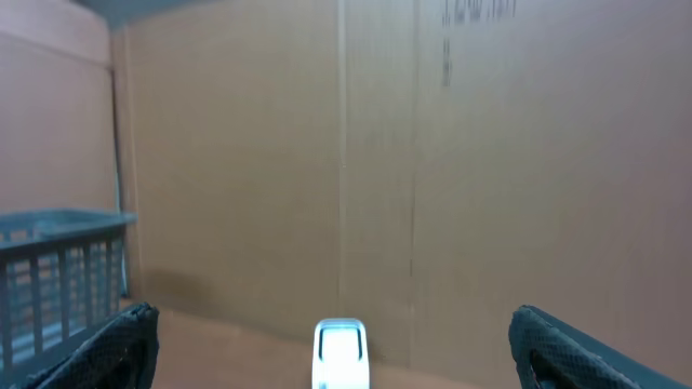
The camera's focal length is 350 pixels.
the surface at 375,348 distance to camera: 26.9 inches
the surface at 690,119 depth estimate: 17.4 inches
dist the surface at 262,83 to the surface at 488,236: 21.1 inches
